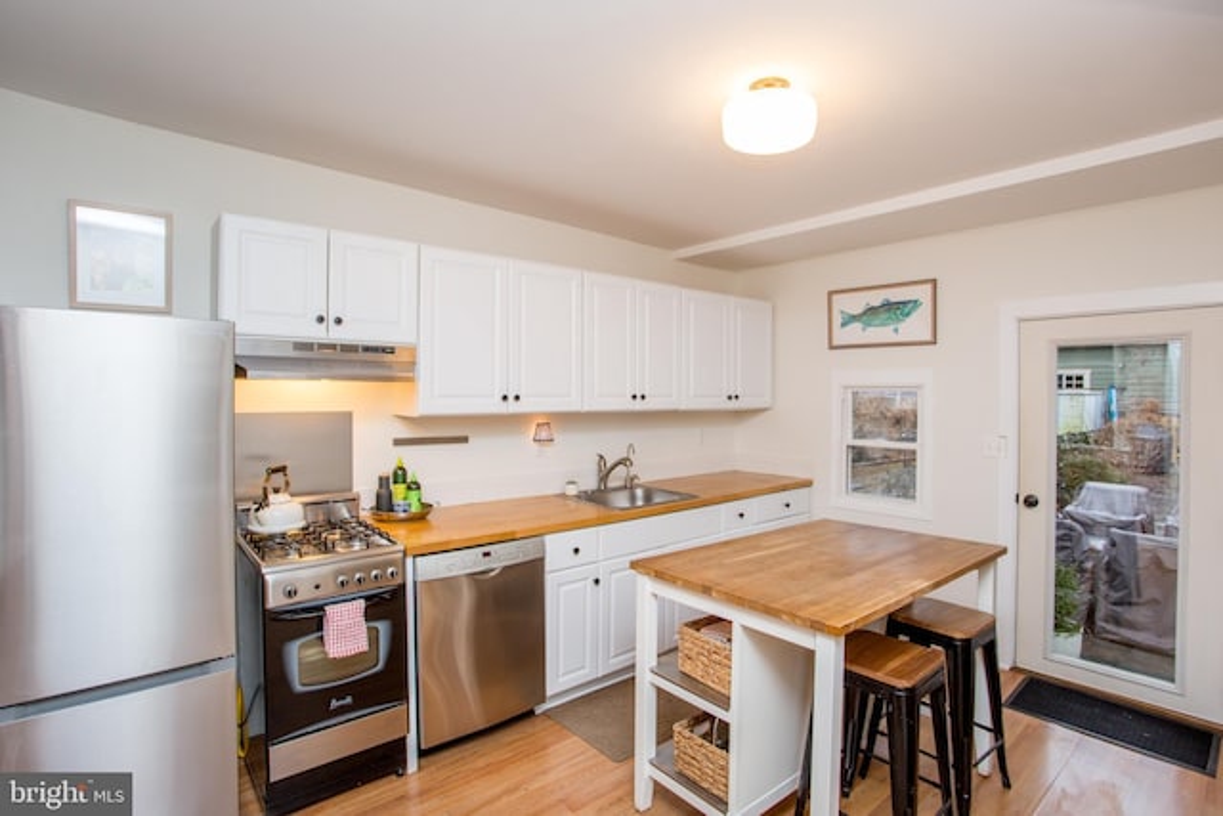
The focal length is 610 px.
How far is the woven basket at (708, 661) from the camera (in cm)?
206.1
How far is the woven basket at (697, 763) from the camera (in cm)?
208.4
